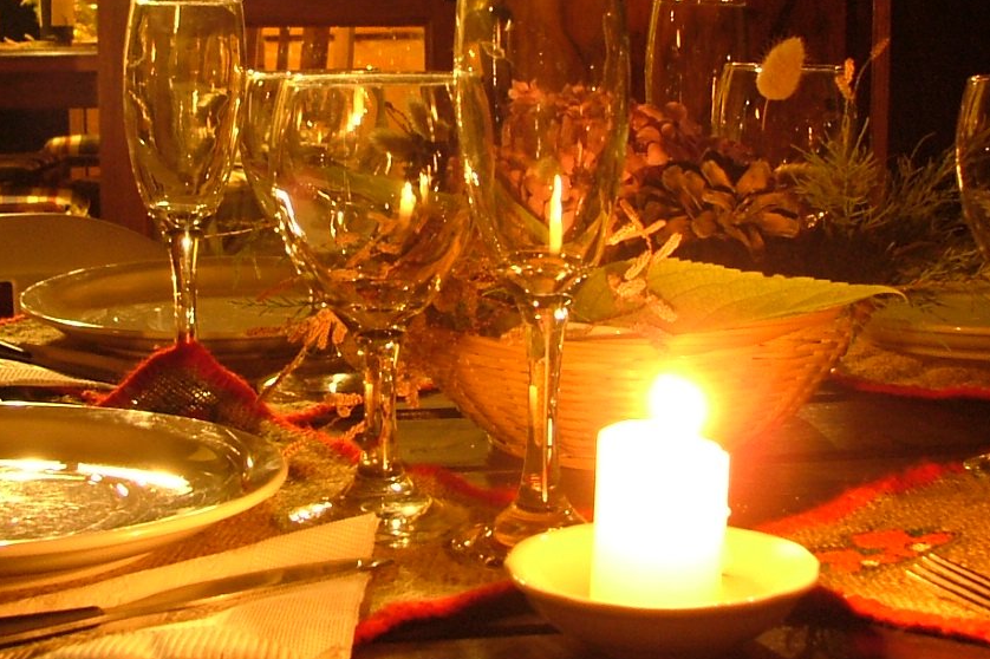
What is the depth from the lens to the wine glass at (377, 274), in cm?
67.3
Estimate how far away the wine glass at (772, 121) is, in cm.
107.2
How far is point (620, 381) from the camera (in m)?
0.772
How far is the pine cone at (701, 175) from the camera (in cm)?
88.8
